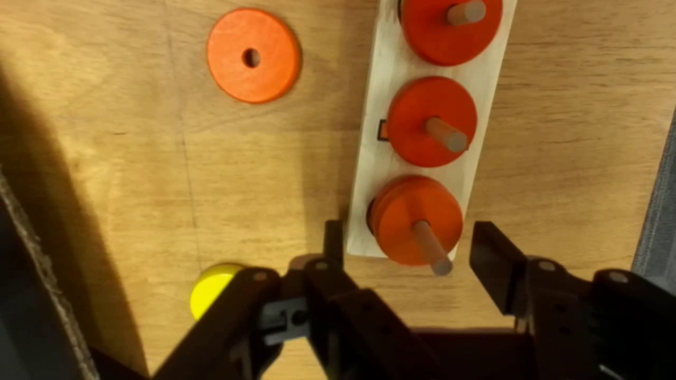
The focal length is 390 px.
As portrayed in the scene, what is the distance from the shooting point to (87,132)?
17.6cm

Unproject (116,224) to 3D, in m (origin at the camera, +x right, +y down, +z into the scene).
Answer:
(-0.110, 0.016, 0.192)

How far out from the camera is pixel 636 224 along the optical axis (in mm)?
203

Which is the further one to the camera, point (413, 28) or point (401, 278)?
point (401, 278)

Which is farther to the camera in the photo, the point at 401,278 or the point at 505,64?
the point at 401,278

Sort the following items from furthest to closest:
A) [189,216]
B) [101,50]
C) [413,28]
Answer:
[189,216]
[101,50]
[413,28]

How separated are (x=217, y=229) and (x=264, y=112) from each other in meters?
0.064

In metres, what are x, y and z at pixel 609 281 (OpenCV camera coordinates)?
(0.079, 0.026, 0.114)

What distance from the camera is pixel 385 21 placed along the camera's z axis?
0.155m

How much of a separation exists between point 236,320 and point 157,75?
123 mm

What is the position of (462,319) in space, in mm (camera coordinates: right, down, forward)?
(69, 71, 216)

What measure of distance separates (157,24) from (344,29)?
7.9cm

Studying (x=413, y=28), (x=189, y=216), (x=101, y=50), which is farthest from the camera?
(x=189, y=216)

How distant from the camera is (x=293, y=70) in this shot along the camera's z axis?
162mm

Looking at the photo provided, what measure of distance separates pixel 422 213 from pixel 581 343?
0.086 m

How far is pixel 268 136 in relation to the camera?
7.12 inches

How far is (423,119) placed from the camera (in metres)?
0.157

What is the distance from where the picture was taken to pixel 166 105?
0.572 ft

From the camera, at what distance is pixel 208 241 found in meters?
0.197

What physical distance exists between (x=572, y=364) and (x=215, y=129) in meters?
0.159

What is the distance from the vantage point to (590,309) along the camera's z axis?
0.370 feet

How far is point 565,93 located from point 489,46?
1.92 inches

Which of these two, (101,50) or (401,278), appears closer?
(101,50)
